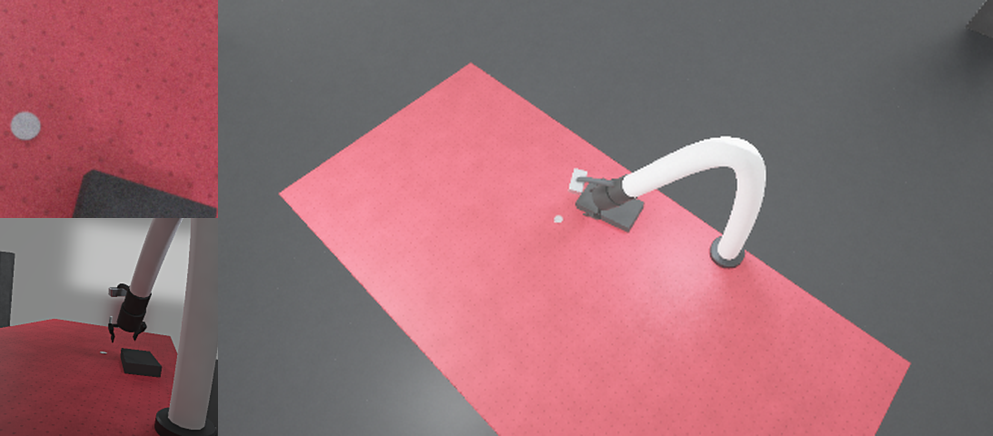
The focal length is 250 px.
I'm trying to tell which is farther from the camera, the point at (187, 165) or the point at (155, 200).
The point at (187, 165).
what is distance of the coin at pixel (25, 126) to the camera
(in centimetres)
Around 19.0 cm.
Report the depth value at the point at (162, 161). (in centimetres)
Around 21.7 cm.
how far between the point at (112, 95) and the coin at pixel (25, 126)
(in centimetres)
Around 8.0 cm.
